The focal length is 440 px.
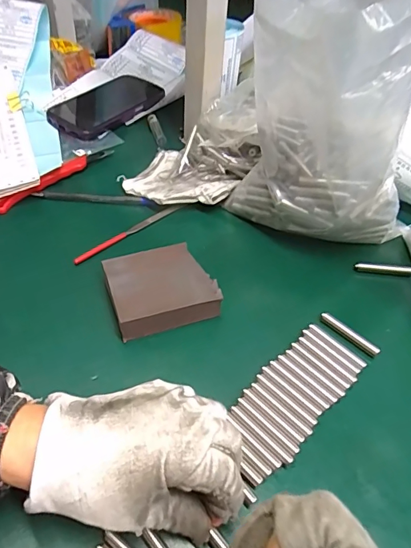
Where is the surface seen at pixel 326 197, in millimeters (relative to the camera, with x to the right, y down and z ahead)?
(97, -63, 368)

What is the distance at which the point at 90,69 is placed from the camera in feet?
2.089

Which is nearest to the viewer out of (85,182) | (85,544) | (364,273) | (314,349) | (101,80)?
(85,544)

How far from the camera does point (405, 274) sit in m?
0.406

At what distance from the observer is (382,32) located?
0.273 meters

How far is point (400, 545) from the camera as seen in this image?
0.834 feet

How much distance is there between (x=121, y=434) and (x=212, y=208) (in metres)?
0.279

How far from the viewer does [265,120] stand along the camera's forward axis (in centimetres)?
37.7

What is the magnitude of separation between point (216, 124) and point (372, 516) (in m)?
0.376

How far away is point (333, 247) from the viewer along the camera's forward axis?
42.7cm

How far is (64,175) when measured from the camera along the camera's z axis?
0.476 meters

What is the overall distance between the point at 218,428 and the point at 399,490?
12.2 cm

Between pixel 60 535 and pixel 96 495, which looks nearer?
pixel 96 495

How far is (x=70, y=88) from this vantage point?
1.933 feet

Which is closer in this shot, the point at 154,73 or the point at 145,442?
the point at 145,442

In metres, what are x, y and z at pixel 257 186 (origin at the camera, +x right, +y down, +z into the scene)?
(0.047, -0.083, 0.416)

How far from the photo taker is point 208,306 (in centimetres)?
34.1

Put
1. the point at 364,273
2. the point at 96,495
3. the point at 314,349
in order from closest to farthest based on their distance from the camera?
1. the point at 96,495
2. the point at 314,349
3. the point at 364,273

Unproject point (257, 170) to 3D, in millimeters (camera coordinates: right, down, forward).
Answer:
(48, -99, 420)

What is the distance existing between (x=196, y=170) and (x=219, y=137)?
42 mm

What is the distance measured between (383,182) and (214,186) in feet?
0.508

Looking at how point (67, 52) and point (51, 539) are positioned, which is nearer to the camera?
point (51, 539)

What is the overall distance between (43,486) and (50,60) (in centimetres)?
58.8
